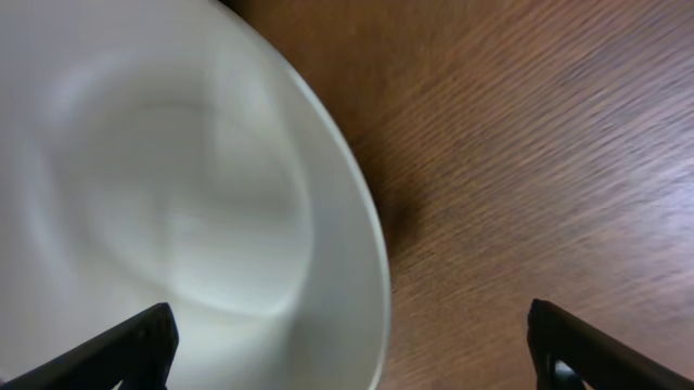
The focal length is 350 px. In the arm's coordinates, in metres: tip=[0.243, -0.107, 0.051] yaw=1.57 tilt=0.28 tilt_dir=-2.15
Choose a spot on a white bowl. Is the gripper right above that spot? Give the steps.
White bowl: at (187, 199)
Where the gripper would land: (376, 239)
Offset right in the picture ≈ -0.092 m
Offset up in the picture ≈ 0.011 m
Picture right, in the arm's axes = (cos(yaw), sin(yaw)) = (cos(1.57), sin(1.57)) = (0.001, 1.000)
Picture up, in the arm's axes = (-sin(yaw), cos(yaw)) = (-1.000, 0.001)
Move = offset right × picture right + offset up × picture up = -0.092 × (0.001, 1.000) + 0.011 × (-1.000, 0.001) = (-0.011, -0.092) m
Target = tip + move = (0.243, -0.107) + (-0.011, -0.092) = (0.232, -0.199) m
Distance to move = √((-0.011)² + (-0.092)²) = 0.093 m
Lined up (within 0.02 m)? 0.093 ≥ 0.02, so no
